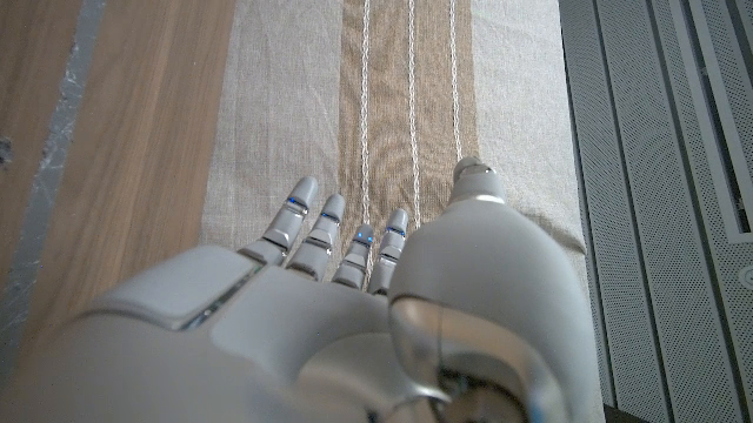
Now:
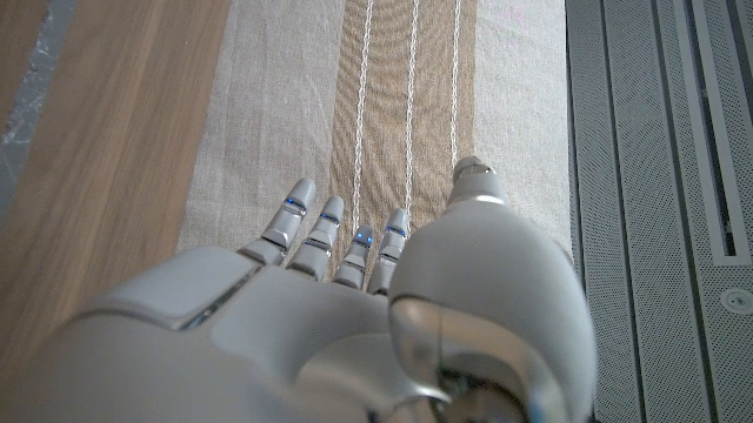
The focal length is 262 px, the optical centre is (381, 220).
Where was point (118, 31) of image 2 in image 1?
[135, 56]
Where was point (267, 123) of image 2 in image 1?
[274, 135]
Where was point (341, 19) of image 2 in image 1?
[340, 28]
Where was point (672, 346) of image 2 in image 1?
[692, 328]
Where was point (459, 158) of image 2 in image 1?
[463, 155]
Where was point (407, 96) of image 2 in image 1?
[409, 98]
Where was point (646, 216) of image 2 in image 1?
[655, 199]
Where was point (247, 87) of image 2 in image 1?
[253, 101]
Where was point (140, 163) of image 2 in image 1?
[159, 182]
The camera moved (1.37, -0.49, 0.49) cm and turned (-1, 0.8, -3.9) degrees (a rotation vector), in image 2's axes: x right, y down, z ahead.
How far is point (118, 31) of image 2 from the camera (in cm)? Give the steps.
Same point in image 1: (135, 56)
Lens distortion: small, but non-square pixels can throw off triangulation
Estimated depth ≈ 25.9 cm
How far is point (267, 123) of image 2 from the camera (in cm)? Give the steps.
Same point in image 1: (274, 135)
Lens distortion: small, but non-square pixels can throw off triangulation
Estimated depth ≈ 49.3 cm
